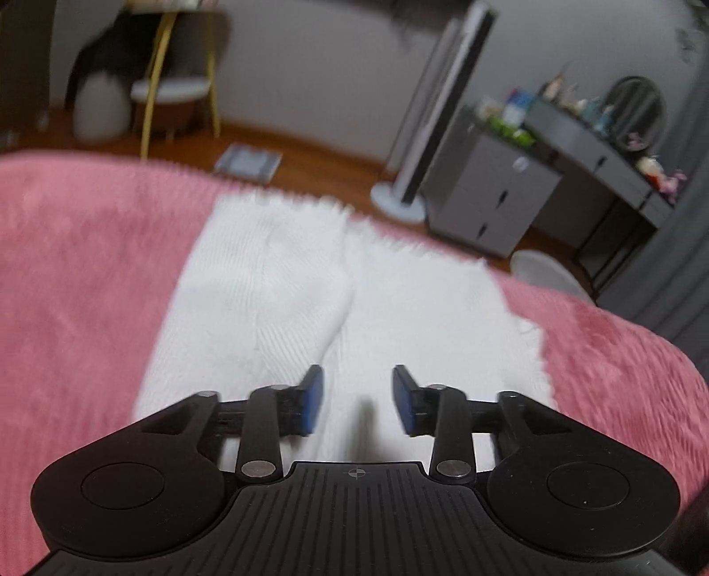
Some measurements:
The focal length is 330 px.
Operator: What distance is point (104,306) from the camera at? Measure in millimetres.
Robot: 198 mm.
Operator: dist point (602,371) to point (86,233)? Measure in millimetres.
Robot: Straight line: 588 mm.
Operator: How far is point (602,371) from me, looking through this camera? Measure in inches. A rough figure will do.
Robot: Looks like 13 in.
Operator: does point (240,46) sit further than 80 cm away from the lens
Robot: yes
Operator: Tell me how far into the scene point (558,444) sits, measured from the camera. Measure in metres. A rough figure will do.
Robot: Roughly 0.06 m from the viewpoint.
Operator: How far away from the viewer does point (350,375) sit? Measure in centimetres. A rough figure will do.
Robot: I'd estimate 22 cm.
